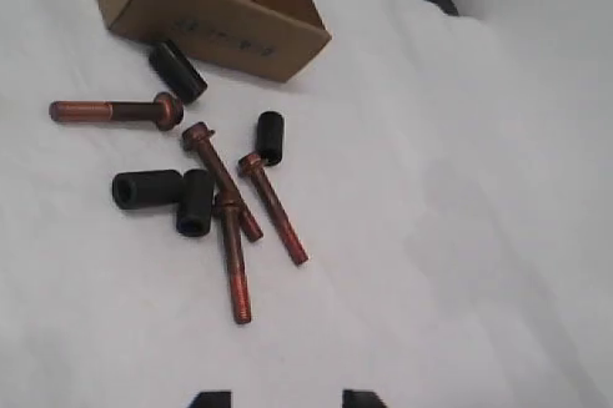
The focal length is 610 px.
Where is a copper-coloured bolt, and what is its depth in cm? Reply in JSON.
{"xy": [251, 165], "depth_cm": 37.0}
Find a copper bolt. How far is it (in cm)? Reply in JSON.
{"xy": [166, 111], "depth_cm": 33.9}
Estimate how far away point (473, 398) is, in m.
0.463
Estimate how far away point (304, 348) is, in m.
0.355
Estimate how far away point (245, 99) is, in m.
0.416
